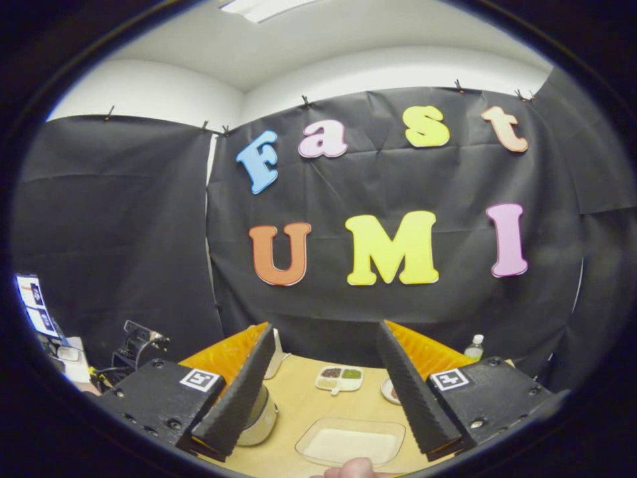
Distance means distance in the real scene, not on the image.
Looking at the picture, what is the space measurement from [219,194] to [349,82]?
122.7 centimetres

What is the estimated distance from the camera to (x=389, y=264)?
2.557 ft

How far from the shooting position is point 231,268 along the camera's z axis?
955 millimetres

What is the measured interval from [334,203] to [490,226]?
0.65m

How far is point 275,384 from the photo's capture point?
568 millimetres

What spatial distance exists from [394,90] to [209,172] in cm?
113.4

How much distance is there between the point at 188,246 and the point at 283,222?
499 millimetres

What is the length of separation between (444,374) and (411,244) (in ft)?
2.48

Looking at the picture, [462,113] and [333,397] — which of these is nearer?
[333,397]

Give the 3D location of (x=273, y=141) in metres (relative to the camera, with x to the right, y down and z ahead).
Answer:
(-0.236, -0.575, 0.976)

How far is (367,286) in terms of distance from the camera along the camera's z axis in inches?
31.29

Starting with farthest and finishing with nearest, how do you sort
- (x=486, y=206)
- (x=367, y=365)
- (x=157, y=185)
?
(x=157, y=185)
(x=367, y=365)
(x=486, y=206)

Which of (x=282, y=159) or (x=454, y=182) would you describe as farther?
(x=282, y=159)

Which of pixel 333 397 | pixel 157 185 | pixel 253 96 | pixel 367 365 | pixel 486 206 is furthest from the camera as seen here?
pixel 253 96

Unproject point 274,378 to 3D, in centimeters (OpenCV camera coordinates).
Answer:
(-16.5, 57.6, 61.0)

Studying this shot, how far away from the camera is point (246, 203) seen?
0.99 meters

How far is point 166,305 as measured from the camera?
2.798 ft

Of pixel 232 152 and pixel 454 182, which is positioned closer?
pixel 454 182

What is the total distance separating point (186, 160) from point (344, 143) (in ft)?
2.72

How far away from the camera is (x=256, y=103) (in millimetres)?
1457

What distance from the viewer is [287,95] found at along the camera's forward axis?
1.33 metres

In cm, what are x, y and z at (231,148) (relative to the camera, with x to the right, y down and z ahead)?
(-48.5, -57.2, 101.1)

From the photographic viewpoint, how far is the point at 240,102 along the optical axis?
1.54 meters
